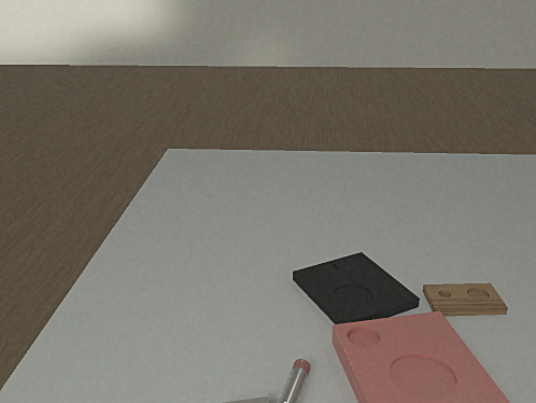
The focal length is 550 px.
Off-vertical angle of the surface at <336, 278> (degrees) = 90
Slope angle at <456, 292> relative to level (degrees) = 1
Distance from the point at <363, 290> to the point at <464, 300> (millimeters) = 97
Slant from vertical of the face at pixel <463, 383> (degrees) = 90
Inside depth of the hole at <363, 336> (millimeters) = 7
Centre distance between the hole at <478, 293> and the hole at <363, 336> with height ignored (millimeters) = 148
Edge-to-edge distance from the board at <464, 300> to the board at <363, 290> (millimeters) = 11
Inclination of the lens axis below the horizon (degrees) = 25
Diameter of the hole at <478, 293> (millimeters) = 21
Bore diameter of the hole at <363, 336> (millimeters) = 28
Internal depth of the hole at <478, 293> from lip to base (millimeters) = 5
